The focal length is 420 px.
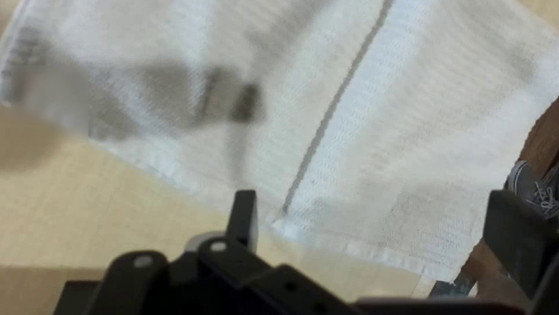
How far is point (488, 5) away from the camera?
289 millimetres

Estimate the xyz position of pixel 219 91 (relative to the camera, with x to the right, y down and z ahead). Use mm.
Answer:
(-36, -39, 255)

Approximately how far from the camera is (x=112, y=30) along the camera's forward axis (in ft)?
0.771

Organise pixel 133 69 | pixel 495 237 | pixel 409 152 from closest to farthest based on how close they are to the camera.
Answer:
pixel 495 237, pixel 133 69, pixel 409 152

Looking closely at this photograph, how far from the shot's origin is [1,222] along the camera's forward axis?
9.87 inches

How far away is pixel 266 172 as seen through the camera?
274mm

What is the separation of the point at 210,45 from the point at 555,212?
4.458 ft

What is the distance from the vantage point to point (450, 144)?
0.301 m

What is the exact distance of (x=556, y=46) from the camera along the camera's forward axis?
30.6cm

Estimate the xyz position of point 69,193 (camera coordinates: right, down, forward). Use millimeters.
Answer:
(-125, 21, 257)

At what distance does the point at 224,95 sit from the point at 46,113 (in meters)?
0.099

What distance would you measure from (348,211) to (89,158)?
0.168 m

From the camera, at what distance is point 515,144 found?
12.39 inches

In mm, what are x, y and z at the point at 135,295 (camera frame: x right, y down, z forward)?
(-32, 31, 96)

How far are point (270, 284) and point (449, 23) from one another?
25.2 cm

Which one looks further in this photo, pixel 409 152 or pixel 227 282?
pixel 409 152

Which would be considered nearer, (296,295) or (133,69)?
(296,295)

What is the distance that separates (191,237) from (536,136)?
1293mm

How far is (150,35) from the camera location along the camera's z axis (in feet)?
0.785

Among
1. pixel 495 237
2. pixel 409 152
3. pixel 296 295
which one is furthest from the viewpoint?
pixel 409 152

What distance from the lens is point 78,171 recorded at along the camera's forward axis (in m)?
0.256

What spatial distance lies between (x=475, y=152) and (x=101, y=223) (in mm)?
261

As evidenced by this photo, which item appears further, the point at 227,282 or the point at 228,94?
the point at 228,94
